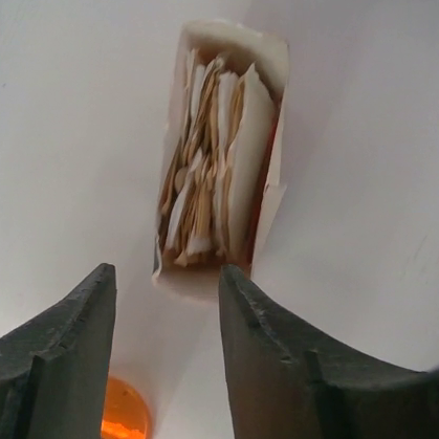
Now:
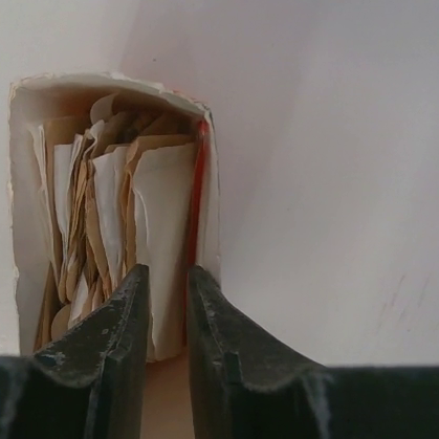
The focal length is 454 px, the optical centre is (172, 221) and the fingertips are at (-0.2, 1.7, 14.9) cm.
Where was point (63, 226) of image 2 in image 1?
[193, 112]
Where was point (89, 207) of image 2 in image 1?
[213, 101]
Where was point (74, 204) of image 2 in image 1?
[203, 100]
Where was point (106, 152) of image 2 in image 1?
[227, 72]
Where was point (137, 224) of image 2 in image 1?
[239, 126]
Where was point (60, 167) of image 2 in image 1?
[197, 78]
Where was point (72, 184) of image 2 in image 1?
[203, 88]
